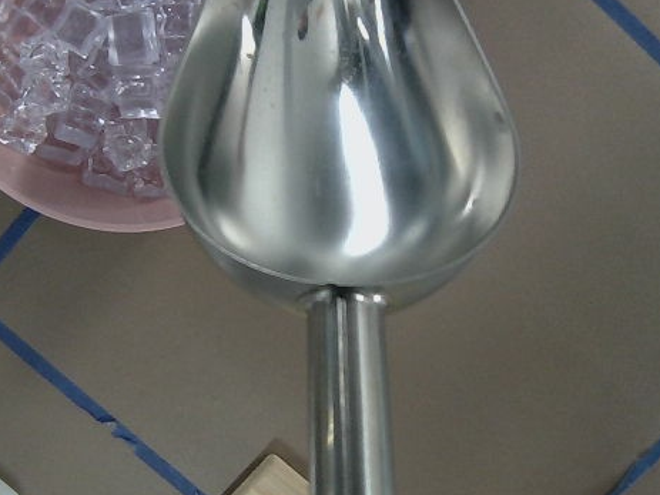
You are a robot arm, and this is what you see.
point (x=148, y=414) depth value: 0.42 meters
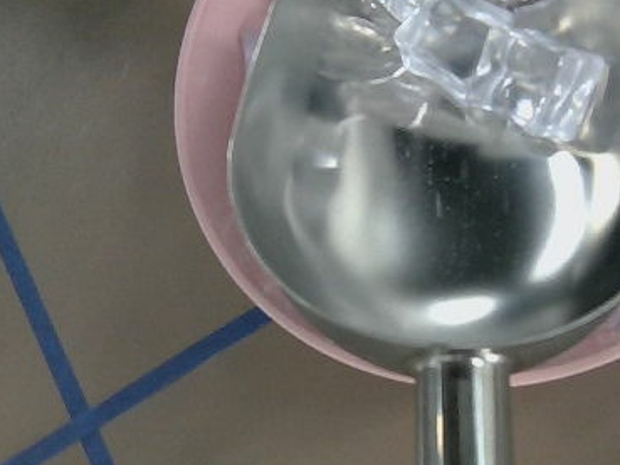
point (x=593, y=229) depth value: 0.14 meters
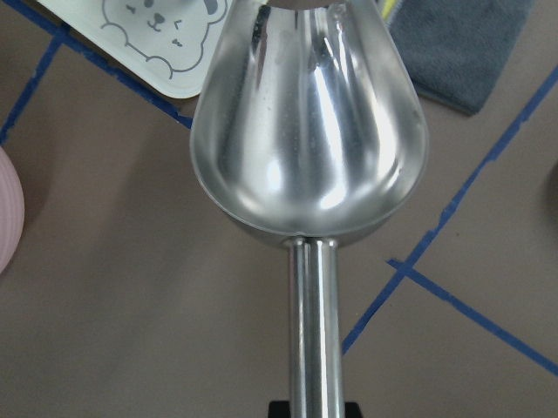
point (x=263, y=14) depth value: 0.16 meters
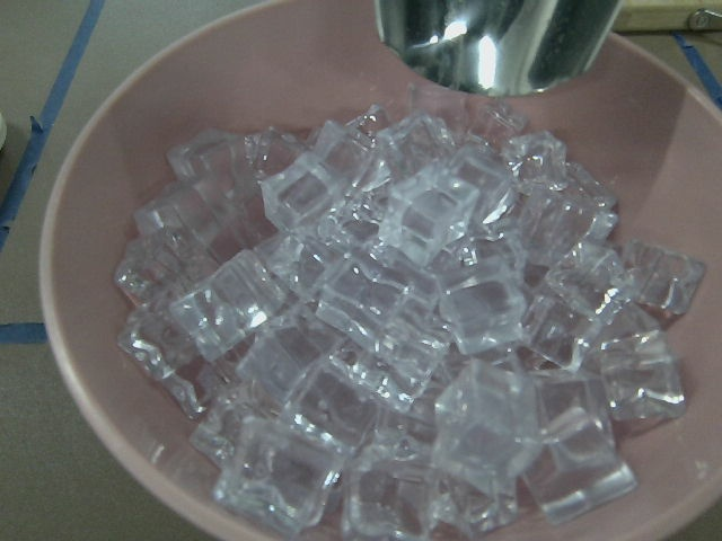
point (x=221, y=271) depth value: 0.16 meters
